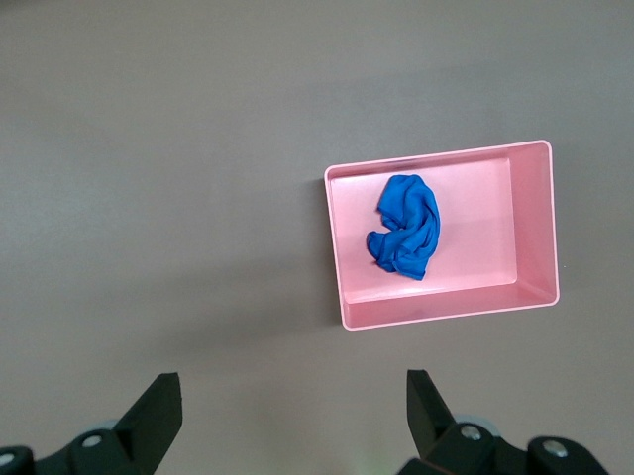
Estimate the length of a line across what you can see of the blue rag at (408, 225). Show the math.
True span ≈ 9.2 cm
Opposite edges: (382, 216), (438, 236)
Span in the image = sqrt((438 - 382)^2 + (236 - 216)^2) = 59 px
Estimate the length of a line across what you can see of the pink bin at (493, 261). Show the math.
True span ≈ 33.3 cm
Opposite edges: (334, 249), (554, 222)
Span in the image = sqrt((554 - 334)^2 + (249 - 222)^2) = 222 px
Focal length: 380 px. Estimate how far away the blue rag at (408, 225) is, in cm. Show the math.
Distance from the camera = focal length * true span / span in the image = 380 * 9.2 / 59 = 59.3 cm
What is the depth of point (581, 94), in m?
0.61
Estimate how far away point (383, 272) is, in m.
0.65
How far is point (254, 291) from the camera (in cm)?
65.0
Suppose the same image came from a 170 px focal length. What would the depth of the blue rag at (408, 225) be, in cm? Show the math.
Distance from the camera = focal length * true span / span in the image = 170 * 9.2 / 59 = 26.5 cm
